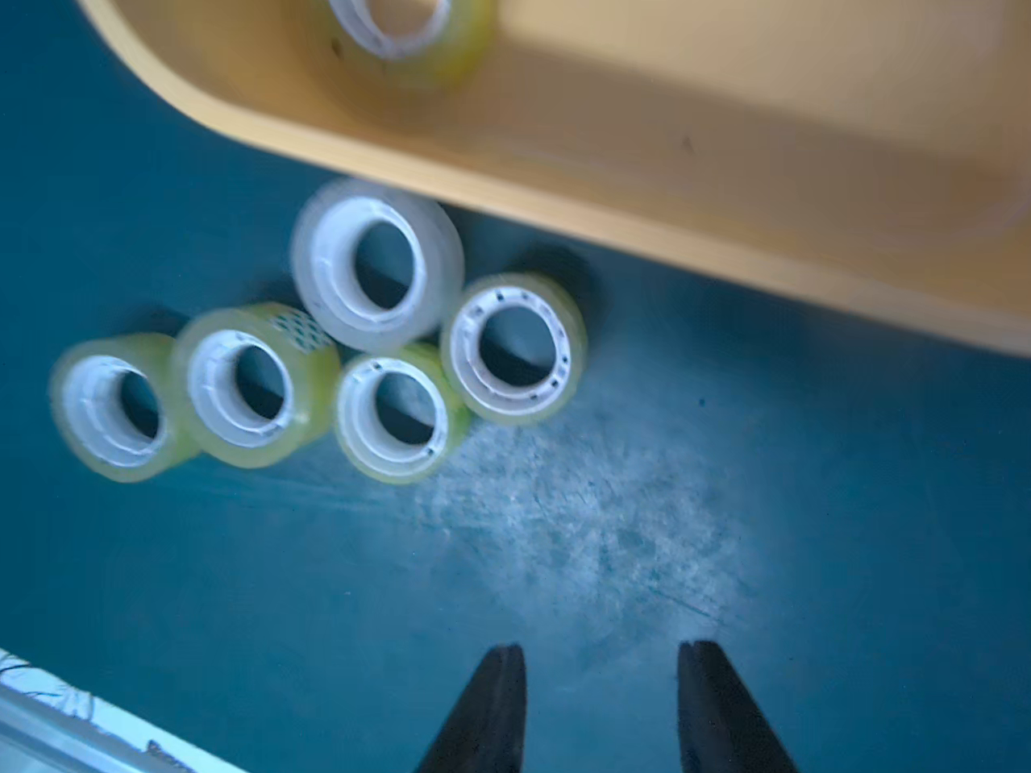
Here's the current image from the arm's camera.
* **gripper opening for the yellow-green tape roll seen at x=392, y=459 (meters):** 0.040
